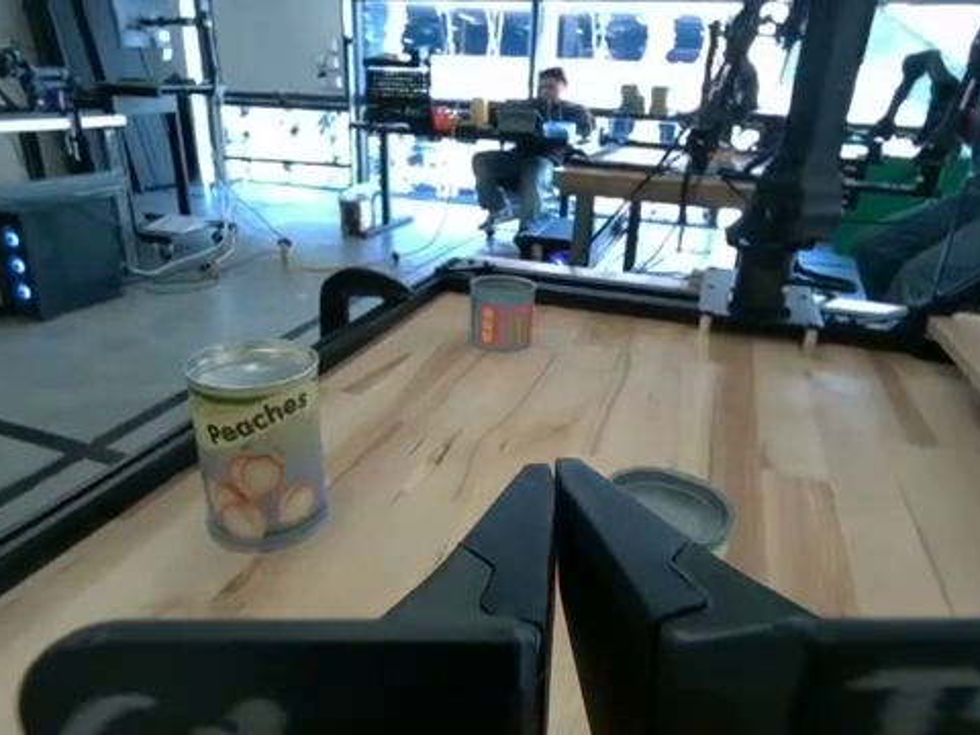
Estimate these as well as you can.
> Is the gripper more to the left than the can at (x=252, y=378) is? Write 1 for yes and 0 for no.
0
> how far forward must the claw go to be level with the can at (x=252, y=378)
8.7 inches
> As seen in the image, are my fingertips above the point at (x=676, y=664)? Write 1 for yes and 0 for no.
1
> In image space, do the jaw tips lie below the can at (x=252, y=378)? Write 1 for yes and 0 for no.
1
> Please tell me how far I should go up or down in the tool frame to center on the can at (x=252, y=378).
down 2.5 inches
